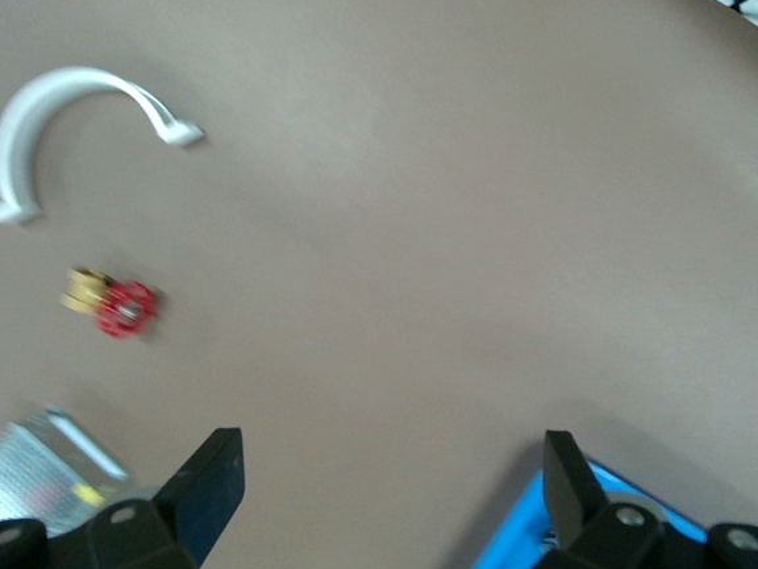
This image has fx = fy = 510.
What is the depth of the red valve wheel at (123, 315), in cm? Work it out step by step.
True size ≈ 4.9 cm
Edges: (112, 335), (141, 285)
Apparent size = √((141 − 112)² + (335 − 285)²) = 58 px
Distance from the camera = focal length × true size / apparent size = 510 × 4.9 / 58 = 43.1 cm
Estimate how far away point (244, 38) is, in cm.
45.5
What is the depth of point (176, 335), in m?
0.475
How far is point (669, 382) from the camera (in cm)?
45.5
